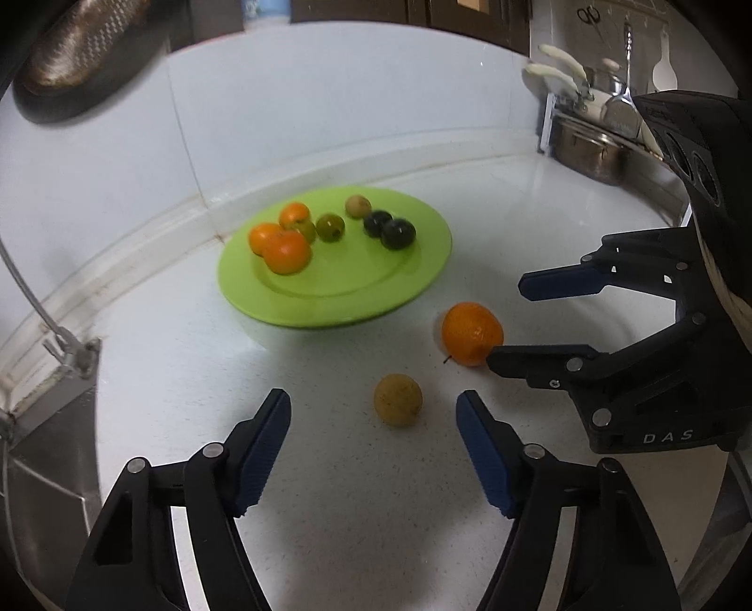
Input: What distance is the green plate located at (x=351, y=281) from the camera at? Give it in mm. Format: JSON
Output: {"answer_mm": 233}
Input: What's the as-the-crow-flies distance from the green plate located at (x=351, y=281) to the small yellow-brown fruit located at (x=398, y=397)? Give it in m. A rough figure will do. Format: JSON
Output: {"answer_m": 0.12}
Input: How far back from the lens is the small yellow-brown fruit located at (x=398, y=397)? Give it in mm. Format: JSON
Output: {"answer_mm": 145}
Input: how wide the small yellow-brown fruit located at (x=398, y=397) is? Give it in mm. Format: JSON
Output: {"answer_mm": 26}
